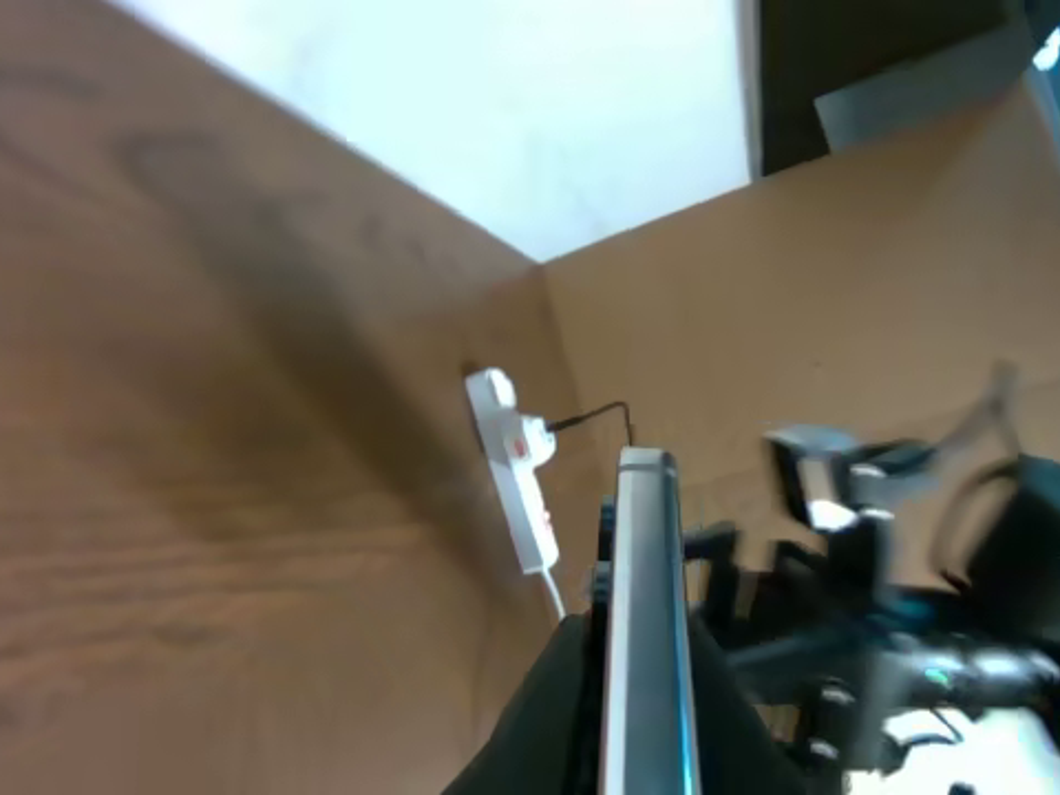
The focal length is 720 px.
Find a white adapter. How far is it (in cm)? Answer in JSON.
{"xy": [520, 442], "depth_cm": 68.3}
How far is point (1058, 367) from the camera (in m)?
0.979
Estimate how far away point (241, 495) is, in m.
0.378
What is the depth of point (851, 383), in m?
1.042
